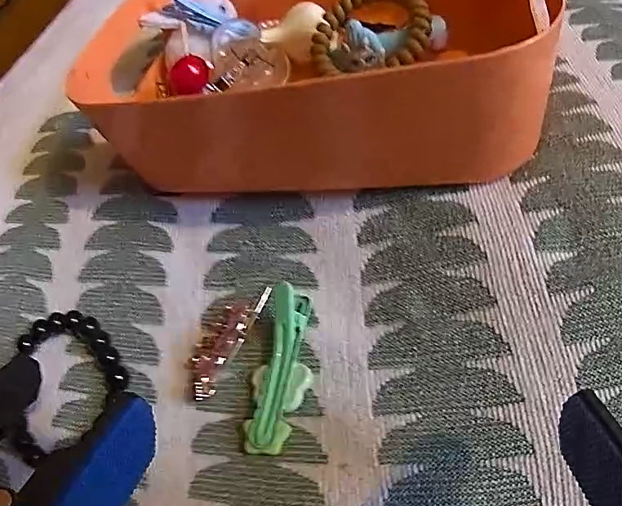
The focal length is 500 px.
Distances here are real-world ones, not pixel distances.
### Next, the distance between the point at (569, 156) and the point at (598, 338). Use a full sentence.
Taking depth into account, the point at (569, 156) and the point at (598, 338) are 74 millimeters apart.

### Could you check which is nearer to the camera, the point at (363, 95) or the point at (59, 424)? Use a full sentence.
Of the point at (59, 424) and the point at (363, 95), the one nearer the lens is the point at (363, 95).

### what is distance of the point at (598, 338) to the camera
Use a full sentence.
The image puts the point at (598, 338) at a depth of 138 millimeters.

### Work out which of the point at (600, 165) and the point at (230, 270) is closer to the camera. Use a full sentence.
Looking at the point at (600, 165) and the point at (230, 270), what sits nearer the lens is the point at (600, 165).

